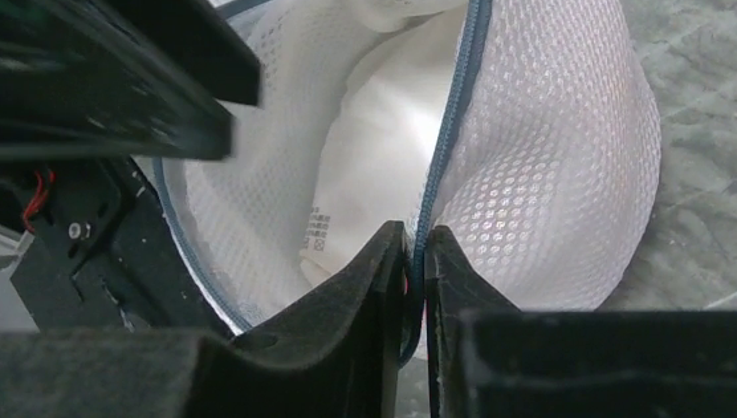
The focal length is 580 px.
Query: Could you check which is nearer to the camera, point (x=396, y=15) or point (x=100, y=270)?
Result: point (x=396, y=15)
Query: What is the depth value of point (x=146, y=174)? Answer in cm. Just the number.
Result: 37.1
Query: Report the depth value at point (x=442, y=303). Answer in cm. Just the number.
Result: 9.1
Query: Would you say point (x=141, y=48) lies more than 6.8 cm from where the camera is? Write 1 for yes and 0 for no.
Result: 1
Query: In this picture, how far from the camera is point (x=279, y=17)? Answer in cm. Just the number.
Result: 22.0
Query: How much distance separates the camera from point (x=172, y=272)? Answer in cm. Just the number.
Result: 35.5
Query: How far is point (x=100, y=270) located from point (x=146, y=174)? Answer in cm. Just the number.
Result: 6.6
